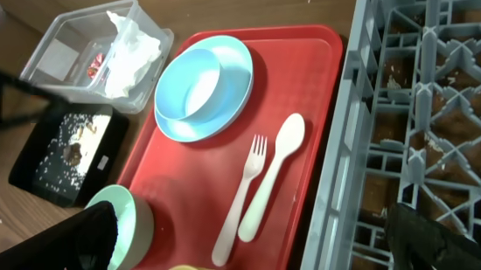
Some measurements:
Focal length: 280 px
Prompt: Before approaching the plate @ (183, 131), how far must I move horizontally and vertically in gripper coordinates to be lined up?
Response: left 10.5 centimeters, then down 13.3 centimeters

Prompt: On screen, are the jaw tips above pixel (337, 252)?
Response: yes

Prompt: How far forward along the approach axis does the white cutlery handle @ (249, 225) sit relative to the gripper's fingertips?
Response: 16.4 centimeters

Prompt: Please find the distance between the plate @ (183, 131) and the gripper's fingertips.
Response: 34.9 centimeters

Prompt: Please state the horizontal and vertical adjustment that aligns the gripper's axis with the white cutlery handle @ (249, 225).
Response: left 0.3 centimeters, then down 17.6 centimeters

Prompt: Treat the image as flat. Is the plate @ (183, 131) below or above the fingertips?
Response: above

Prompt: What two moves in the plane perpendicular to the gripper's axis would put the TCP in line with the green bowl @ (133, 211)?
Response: left 15.3 centimeters, then down 19.6 centimeters

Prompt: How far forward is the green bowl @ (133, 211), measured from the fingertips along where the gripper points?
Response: 20.4 centimeters

